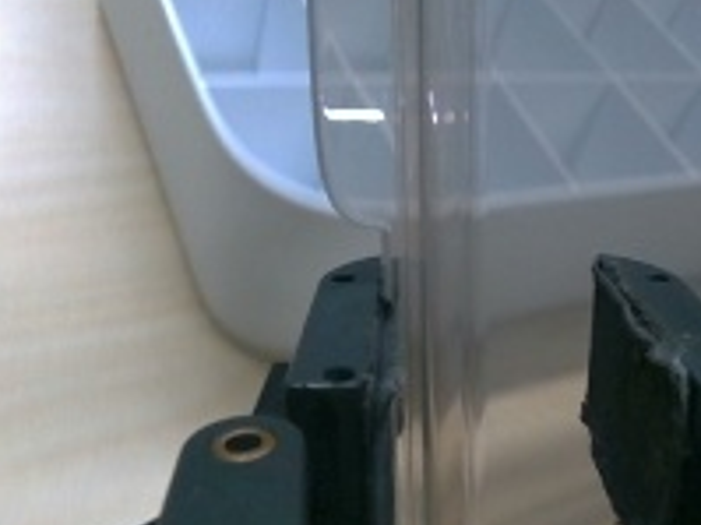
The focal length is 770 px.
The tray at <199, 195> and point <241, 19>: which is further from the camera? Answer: Point <241, 19> is the farther one.
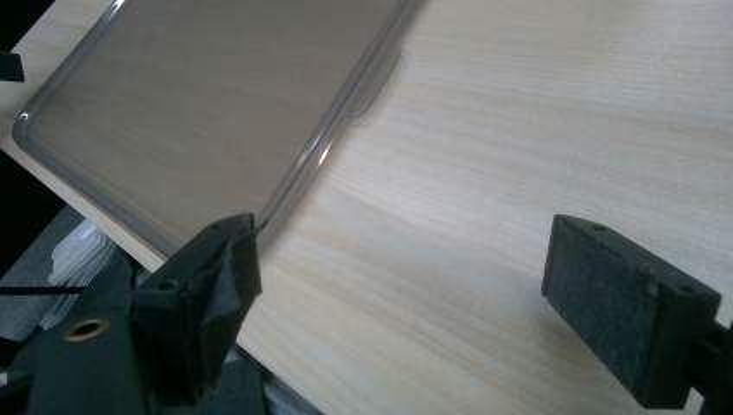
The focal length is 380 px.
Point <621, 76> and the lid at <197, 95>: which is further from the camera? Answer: The lid at <197, 95> is the farther one.
